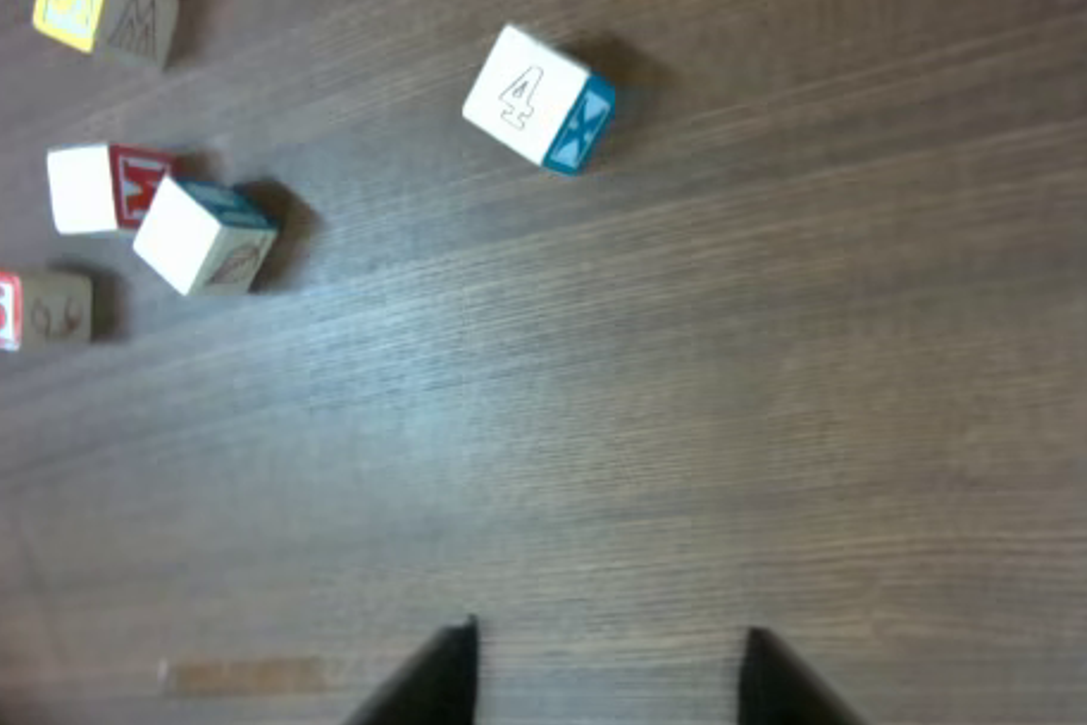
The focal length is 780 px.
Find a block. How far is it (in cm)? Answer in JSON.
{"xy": [537, 103], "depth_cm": 22.3}
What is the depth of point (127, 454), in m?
0.33
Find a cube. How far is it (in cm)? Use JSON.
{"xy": [29, 308], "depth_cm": 29.8}
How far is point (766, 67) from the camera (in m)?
0.23
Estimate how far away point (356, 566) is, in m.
0.30
